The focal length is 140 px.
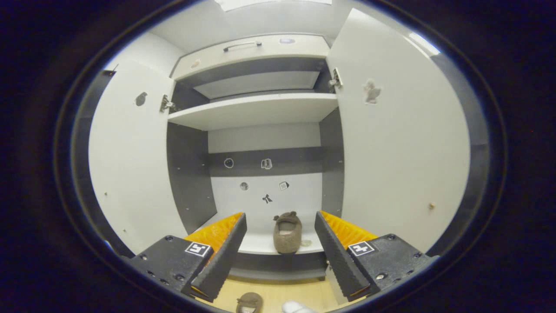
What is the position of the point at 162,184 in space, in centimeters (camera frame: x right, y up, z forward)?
(-30.7, -7.3, 26.6)

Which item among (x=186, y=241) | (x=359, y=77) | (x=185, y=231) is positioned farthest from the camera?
(x=185, y=231)

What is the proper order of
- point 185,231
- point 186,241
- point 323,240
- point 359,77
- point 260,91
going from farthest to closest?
point 260,91, point 185,231, point 359,77, point 323,240, point 186,241

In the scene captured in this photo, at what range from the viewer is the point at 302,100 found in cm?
31.2

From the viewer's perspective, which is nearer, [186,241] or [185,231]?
[186,241]

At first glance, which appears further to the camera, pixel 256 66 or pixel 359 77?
pixel 256 66

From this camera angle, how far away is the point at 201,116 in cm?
34.3

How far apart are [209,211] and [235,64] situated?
0.628 meters

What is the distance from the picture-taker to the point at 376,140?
0.548ft

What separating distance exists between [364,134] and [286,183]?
0.431 metres

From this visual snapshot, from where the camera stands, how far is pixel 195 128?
0.446m

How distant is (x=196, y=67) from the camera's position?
0.273 m

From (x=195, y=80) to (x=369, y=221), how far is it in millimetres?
631

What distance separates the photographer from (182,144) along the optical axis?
376 millimetres

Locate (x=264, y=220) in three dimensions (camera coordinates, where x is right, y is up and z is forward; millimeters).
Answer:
(-58, -293, 543)

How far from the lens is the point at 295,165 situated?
580 mm

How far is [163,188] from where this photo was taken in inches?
10.41

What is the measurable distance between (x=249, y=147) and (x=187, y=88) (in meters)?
0.383

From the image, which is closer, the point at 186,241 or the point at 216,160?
the point at 186,241

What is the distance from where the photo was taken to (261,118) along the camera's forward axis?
0.458m

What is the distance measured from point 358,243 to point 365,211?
16.6 centimetres

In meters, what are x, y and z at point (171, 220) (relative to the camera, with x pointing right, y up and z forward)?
(-0.298, -0.192, 0.262)

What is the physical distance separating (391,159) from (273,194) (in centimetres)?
51.0
